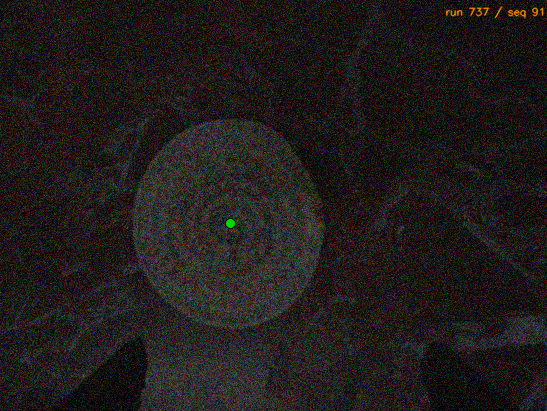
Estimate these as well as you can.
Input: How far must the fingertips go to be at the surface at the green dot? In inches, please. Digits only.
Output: 3.1
